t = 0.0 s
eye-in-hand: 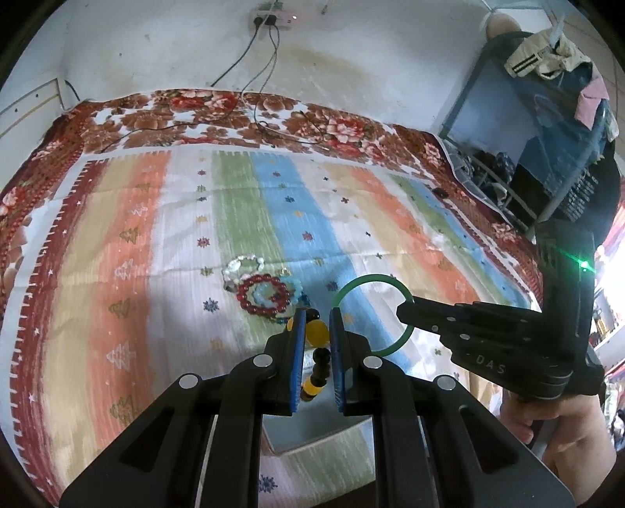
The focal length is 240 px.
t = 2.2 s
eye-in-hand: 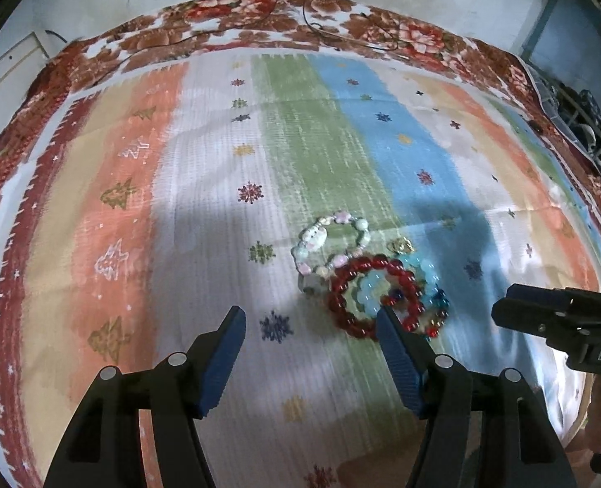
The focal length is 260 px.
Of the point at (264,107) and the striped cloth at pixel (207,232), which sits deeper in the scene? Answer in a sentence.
The point at (264,107) lies farther out.

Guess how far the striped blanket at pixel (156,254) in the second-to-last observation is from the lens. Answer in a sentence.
It's roughly 31.0 centimetres from the lens.

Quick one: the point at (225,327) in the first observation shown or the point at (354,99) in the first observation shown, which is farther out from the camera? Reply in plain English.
The point at (354,99) in the first observation shown, by depth.

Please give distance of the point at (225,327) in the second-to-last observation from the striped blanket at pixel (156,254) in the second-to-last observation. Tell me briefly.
Around 16.3 centimetres, point to point.

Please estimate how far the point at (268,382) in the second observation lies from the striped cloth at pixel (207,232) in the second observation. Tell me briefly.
approx 12.2 centimetres

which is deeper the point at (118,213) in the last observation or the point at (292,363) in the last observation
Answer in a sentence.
I think the point at (118,213) in the last observation.

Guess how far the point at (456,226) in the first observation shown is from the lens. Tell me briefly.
75.2 centimetres, roughly.

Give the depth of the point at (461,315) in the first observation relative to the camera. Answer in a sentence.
That's 16.2 centimetres.

